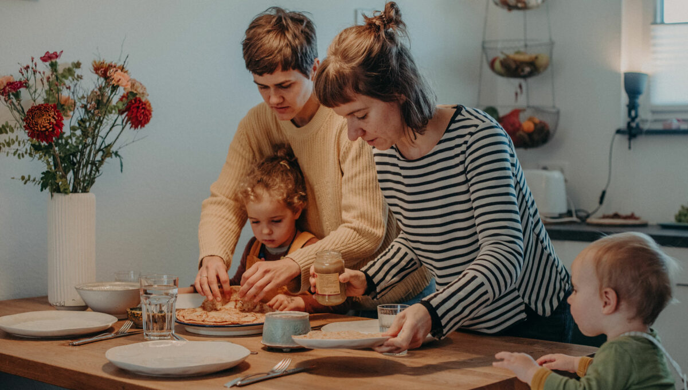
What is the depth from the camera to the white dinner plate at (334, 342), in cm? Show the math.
Opposite edges: (293, 340), (387, 340)
Real size parallel to the image plane ~ 15.5 cm
Size in pixels = 387 - 293 = 94 px
Focal length ~ 700 px
Distance = focal length * real size / size in pixels = 700 * 15.5 / 94 = 115.4 cm
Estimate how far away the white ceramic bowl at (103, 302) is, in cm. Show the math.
Opposite edges: (75, 289), (139, 289)
Real size parallel to the image plane ~ 15.2 cm
Size in pixels = 139 - 75 = 64 px
Distance = focal length * real size / size in pixels = 700 * 15.2 / 64 = 166.2 cm
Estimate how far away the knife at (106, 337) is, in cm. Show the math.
Opposite edges: (69, 343), (141, 330)
Real size parallel to the image plane ~ 15.0 cm
Size in pixels = sqrt((141 - 69)**2 + (343 - 330)**2) = 73 px
Distance = focal length * real size / size in pixels = 700 * 15.0 / 73 = 143.8 cm
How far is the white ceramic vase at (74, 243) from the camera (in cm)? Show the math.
Opposite edges: (72, 193), (71, 307)
Real size parallel to the image plane ~ 29.9 cm
Size in pixels = sqrt((72 - 71)**2 + (307 - 193)**2) = 114 px
Distance = focal length * real size / size in pixels = 700 * 29.9 / 114 = 183.6 cm
